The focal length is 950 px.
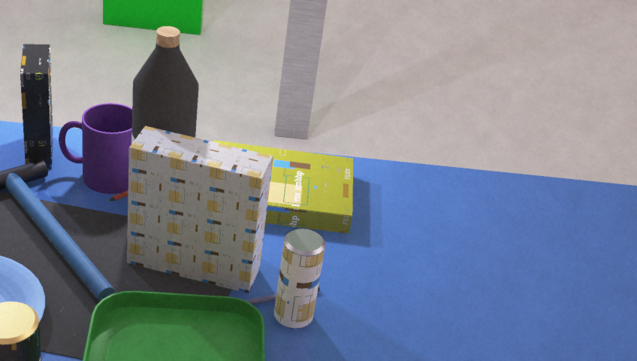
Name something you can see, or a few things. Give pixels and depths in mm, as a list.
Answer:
- hammer (52, 226): 1333 mm
- mug (103, 147): 1405 mm
- box (197, 208): 1248 mm

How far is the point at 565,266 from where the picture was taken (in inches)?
57.24

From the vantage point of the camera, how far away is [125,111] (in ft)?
4.801

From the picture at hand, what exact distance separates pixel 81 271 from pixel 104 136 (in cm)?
22.3

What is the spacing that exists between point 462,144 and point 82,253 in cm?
181.0

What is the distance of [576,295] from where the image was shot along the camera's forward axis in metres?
1.400

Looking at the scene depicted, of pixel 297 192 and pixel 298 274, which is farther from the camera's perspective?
pixel 297 192

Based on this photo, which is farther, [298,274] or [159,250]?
[159,250]

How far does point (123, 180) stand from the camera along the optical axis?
1449 mm

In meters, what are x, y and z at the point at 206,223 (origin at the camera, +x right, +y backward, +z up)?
(-0.147, -1.258, -0.057)

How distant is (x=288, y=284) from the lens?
4.015 ft

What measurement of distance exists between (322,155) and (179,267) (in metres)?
0.354

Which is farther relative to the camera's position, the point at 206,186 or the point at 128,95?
the point at 128,95

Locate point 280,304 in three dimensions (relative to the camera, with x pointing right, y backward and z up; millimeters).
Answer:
(-50, -1250, -162)

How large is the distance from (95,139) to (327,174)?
14.35 inches

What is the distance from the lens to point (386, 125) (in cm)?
295.5

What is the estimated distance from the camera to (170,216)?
126.5 centimetres

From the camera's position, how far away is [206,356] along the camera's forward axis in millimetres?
1201
